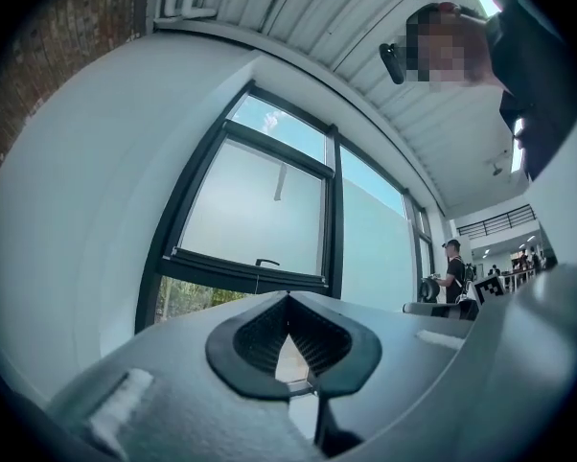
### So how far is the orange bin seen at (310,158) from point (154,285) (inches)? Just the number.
Not in the image.

